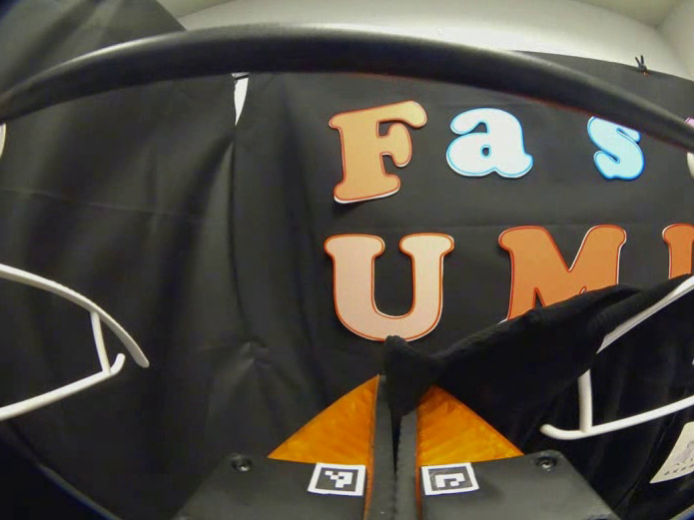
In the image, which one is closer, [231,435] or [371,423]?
[371,423]

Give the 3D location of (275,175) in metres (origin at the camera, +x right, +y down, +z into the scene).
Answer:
(-0.217, -0.276, 0.892)

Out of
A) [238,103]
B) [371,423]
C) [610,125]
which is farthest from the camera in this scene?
[238,103]

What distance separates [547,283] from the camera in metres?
0.631

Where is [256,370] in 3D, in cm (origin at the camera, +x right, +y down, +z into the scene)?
(-26.9, 36.3, 85.0)

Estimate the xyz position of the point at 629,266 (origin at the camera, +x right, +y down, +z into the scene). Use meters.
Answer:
(0.669, 0.040, 0.546)

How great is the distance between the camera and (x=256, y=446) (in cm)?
75.4

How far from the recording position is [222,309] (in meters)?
0.811

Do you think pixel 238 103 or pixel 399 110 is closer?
pixel 399 110

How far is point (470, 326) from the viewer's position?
0.687m

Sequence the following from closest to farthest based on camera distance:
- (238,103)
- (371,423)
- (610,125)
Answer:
(371,423) → (610,125) → (238,103)

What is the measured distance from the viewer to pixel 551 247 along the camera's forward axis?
63.2 centimetres

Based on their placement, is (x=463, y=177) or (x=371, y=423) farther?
(x=463, y=177)

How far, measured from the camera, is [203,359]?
2.371 feet

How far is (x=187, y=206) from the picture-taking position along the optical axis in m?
0.747

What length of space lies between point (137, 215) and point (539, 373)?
73.7cm

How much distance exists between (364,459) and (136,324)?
64.9cm

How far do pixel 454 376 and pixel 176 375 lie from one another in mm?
715

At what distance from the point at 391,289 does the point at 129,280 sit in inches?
23.50

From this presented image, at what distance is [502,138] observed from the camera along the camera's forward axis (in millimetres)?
708

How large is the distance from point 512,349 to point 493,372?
1.6cm

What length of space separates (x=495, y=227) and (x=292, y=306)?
0.579 m

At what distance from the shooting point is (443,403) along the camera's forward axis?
11.4 cm
